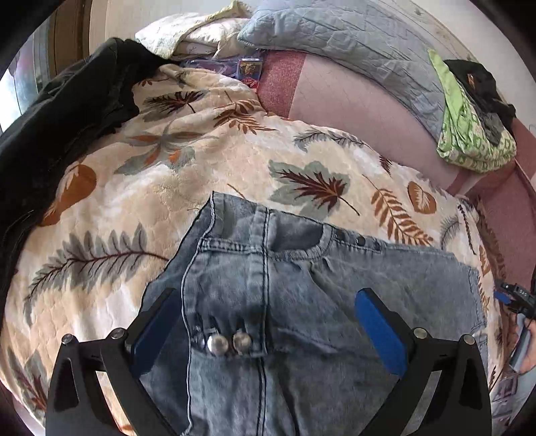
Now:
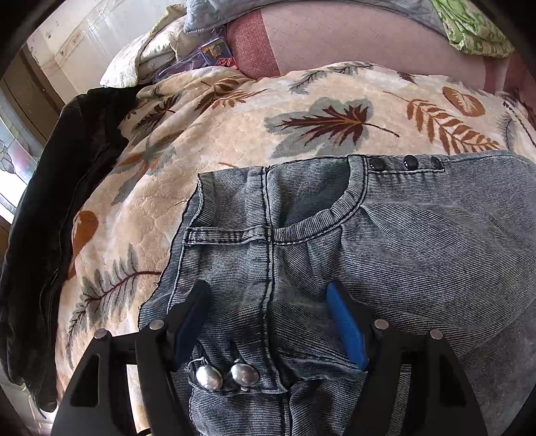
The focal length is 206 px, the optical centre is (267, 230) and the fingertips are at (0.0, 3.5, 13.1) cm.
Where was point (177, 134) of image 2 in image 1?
[193, 135]
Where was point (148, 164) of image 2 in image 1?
[160, 150]
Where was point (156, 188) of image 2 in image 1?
[176, 185]
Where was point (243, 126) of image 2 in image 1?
[251, 159]
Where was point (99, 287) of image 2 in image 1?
[88, 250]
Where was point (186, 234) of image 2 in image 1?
[201, 240]
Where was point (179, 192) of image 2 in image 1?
[193, 196]
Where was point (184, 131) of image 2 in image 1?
[201, 136]
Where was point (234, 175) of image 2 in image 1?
[244, 205]
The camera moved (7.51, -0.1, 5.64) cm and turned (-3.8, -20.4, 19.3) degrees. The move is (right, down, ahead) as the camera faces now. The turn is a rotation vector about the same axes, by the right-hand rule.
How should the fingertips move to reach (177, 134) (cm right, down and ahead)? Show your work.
In image 1: (193, 135)
Lens distortion: significant, but it mostly cancels in the depth
With the camera's turn undone = (193, 135) rotated by (3.8, 20.4, -19.3) degrees = (240, 144)
Disparity in x = 240 - 177 = 63 px
Pixels from centre = 240 - 267 = -27 px
Depth = (focal length · move right - pixels from centre · move ahead) / disparity = (206 · 7.51 - (-27) · 5.64) / 63 = (1547.06 - (-152.28)) / 63 = 1699.34 / 63 = 27.0 cm
Right of the camera ≈ -13.8 cm
Down from the camera ≈ -14.8 cm
From the fingertips = (right, down, depth) - fingertips = (-13.8, -14.8, 27.0) - (0.0, 3.5, 13.1) = (-13.8, -18.3, 13.9) cm
Between the fingers? no
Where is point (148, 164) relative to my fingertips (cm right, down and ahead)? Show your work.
In image 1: (160, 150)
Lens distortion: significant, but it mostly cancels in the depth
With the camera's turn undone = (160, 150) rotated by (3.8, 20.4, -19.3) degrees = (219, 170)
Disparity in x = 219 - 148 = 71 px
Pixels from centre = 219 - 267 = -48 px
Depth = (focal length · move right - pixels from centre · move ahead) / disparity = (206 · 7.51 - (-48) · 5.64) / 71 = (1547.06 - (-270.72)) / 71 = 1817.78 / 71 = 25.6 cm
Right of the camera ≈ -17.5 cm
Down from the camera ≈ -9.8 cm
From the fingertips = (right, down, depth) - fingertips = (-17.5, -9.8, 25.6) - (0.0, 3.5, 13.1) = (-17.5, -13.3, 12.5) cm
Between the fingers? no
